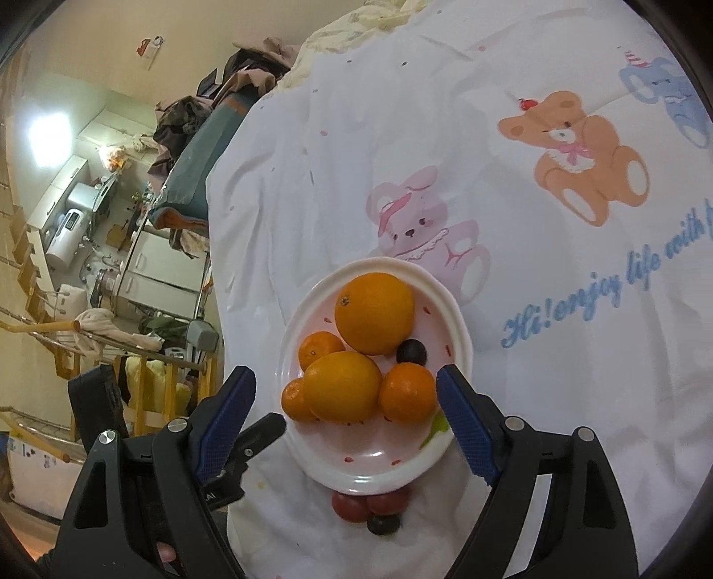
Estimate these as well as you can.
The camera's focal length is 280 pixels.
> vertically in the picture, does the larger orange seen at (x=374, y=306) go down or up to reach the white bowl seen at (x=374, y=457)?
down
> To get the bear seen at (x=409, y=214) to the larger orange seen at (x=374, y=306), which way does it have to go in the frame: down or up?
down
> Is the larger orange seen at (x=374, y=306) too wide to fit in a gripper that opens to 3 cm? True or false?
True.
